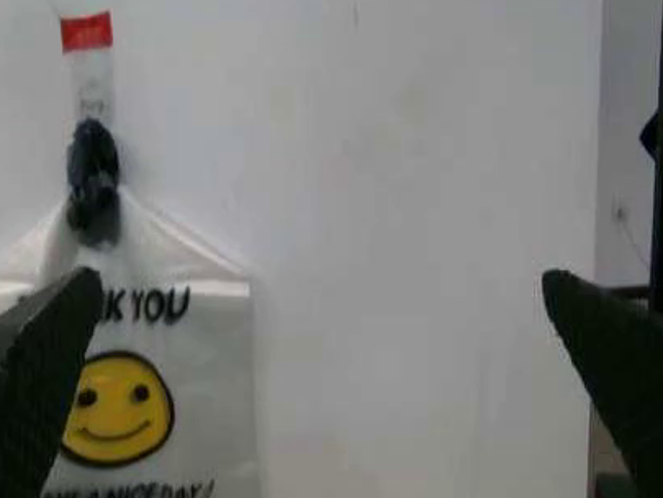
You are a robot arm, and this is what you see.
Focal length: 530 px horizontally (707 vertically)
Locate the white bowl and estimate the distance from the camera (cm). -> not in view
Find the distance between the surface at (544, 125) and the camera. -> 58.3 centimeters
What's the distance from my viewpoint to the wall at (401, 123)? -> 56.2 centimeters
